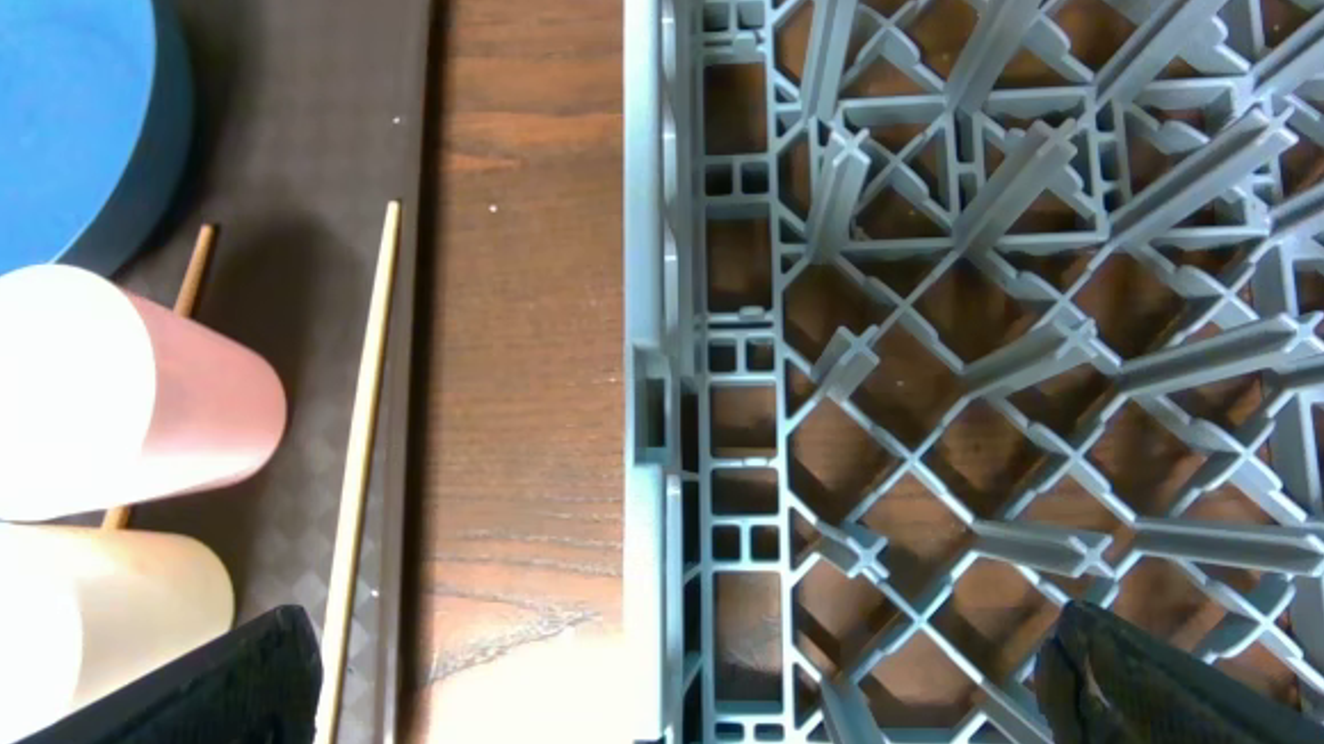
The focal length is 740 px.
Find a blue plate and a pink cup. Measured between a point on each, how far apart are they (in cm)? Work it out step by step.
Blue plate: at (69, 96), depth ~ 32.7 cm
Pink cup: at (115, 409), depth ~ 21.3 cm
Gap across the image ~ 17.4 cm
Depth gap = 32.7 - 21.3 = 11.4 cm
Straight-line distance = sqrt(gap across the image**2 + depth gap**2) = sqrt(17.4**2 + 11.4**2) = 20.8 cm
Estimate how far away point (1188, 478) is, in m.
0.260
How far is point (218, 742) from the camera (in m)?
0.076
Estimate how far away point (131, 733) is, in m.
0.064
